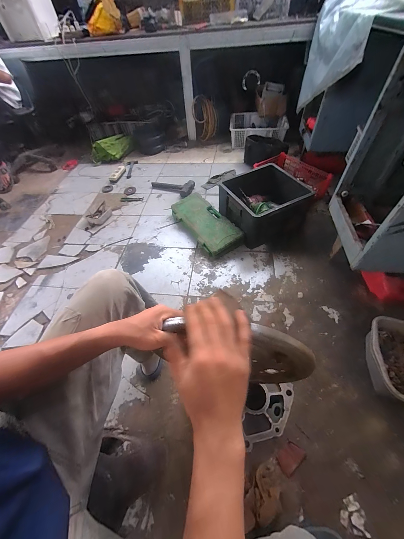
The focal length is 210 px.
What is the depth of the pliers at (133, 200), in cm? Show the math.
Opposite edges: (120, 199), (143, 199)
Physical span across the view ≈ 17.1 cm
Span in pixels = 143 - 120 = 23 px
Distance = focal length × physical span / span in pixels = 210 × 17.1 / 23 = 156.1 cm
